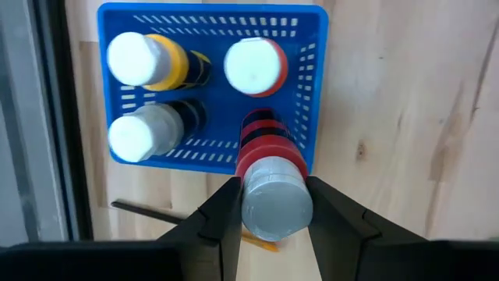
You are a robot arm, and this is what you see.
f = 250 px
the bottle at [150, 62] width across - 3.1 centimetres.
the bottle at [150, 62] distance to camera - 12.6 centimetres.
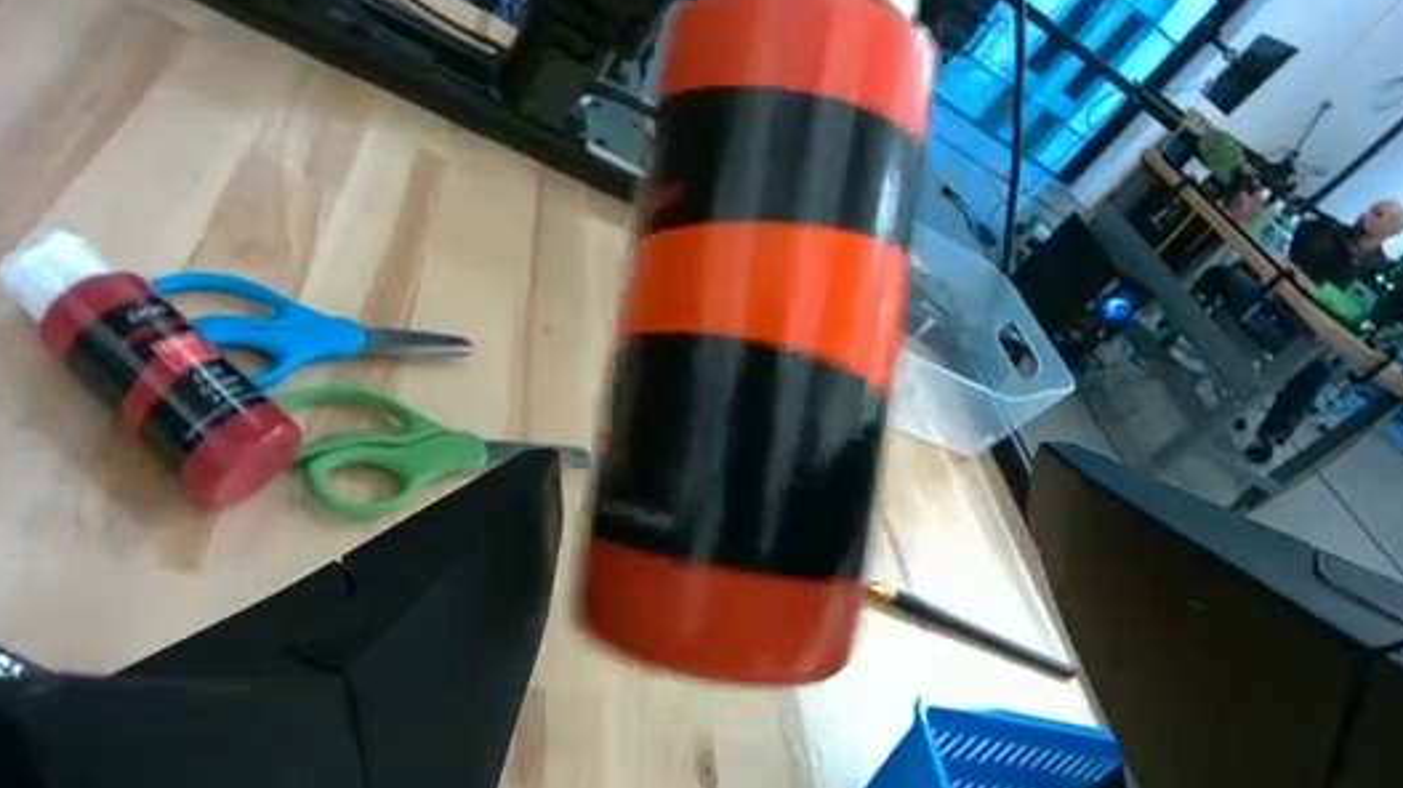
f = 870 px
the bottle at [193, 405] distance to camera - 25.2 centimetres.
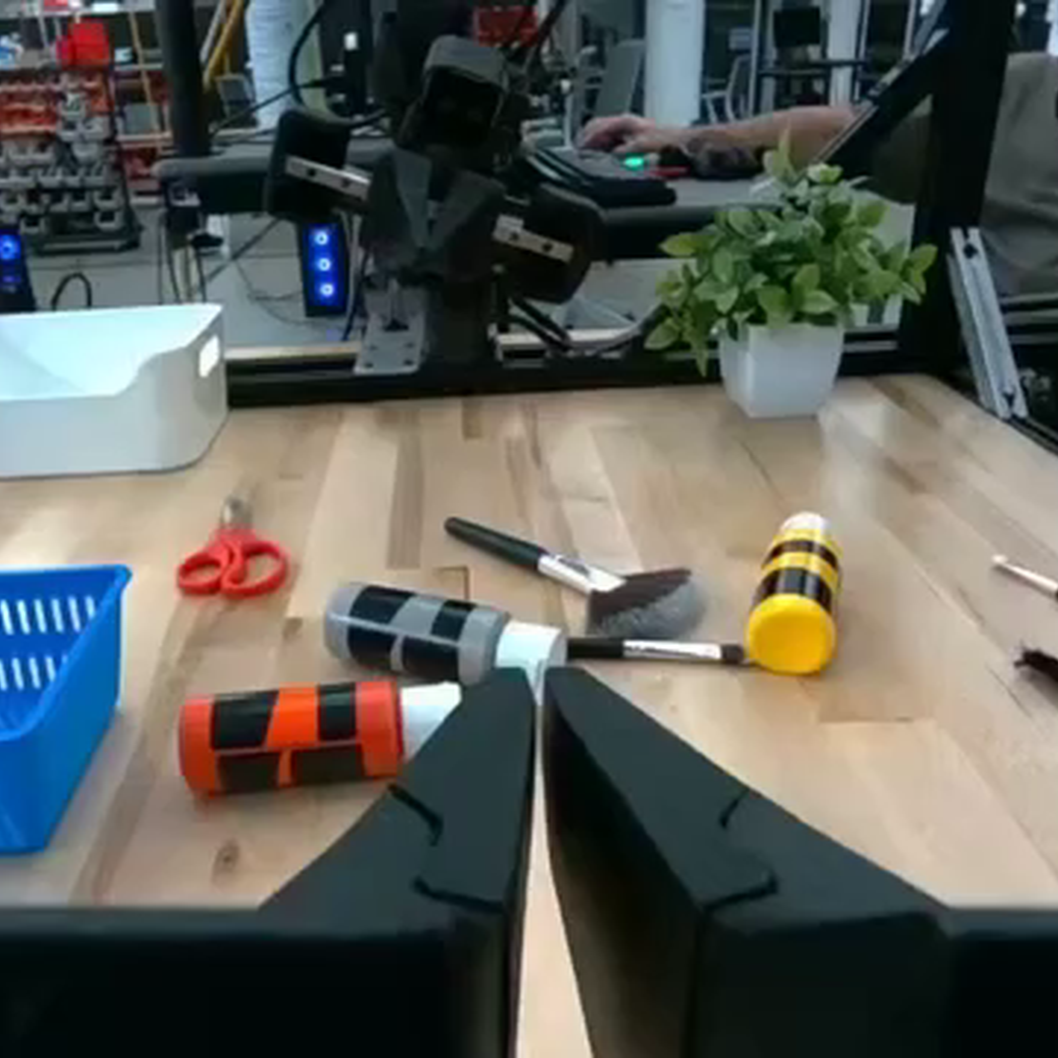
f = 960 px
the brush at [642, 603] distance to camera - 41.8 centimetres.
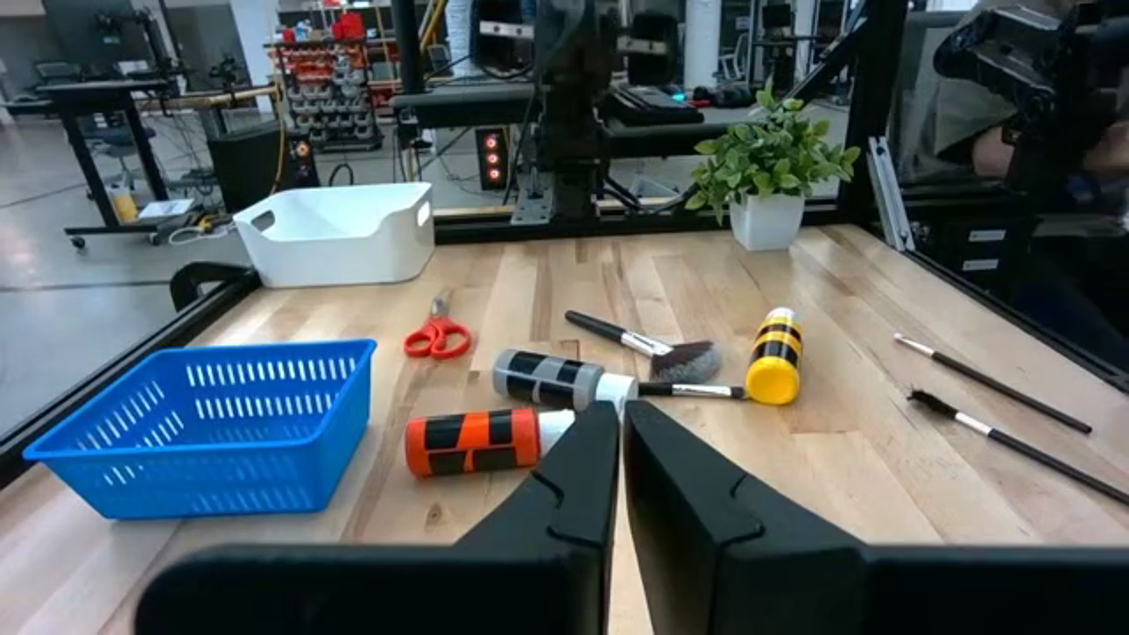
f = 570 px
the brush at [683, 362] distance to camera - 41.7 centimetres.
